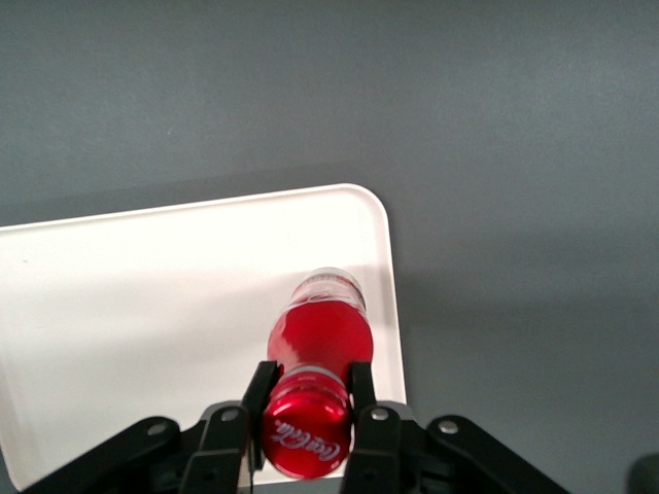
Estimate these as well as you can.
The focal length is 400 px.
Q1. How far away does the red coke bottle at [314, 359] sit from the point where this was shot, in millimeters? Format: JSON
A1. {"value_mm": 146}

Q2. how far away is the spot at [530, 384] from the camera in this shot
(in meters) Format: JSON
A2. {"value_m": 0.357}

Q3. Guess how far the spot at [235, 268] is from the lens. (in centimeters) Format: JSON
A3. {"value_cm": 33.9}

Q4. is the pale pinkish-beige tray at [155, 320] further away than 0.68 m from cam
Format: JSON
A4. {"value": false}

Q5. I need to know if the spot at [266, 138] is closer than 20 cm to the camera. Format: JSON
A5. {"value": false}

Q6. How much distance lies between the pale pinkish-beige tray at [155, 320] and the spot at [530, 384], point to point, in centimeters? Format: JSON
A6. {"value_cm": 34.0}

